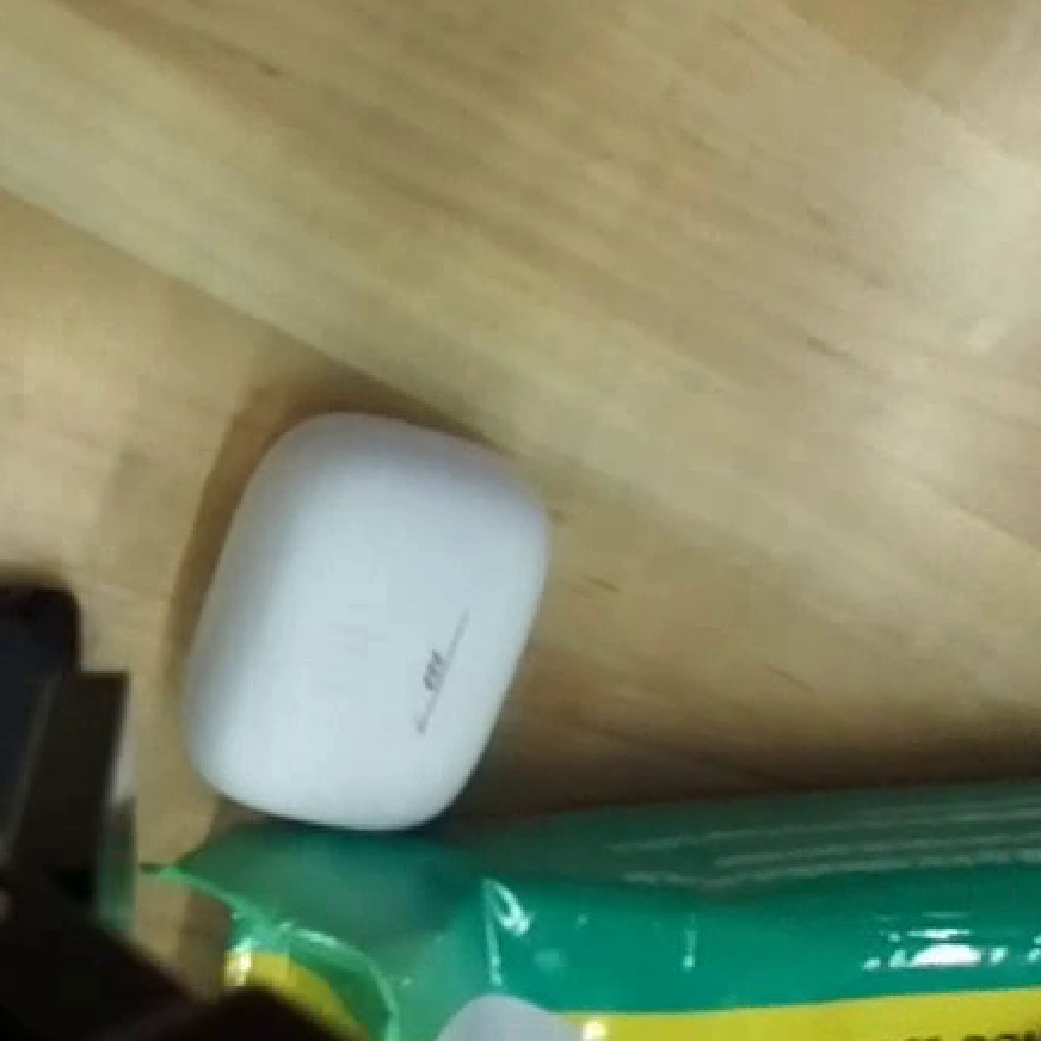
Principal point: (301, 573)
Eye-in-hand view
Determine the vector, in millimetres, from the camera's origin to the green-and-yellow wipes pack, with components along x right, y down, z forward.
(71, 60, 266)
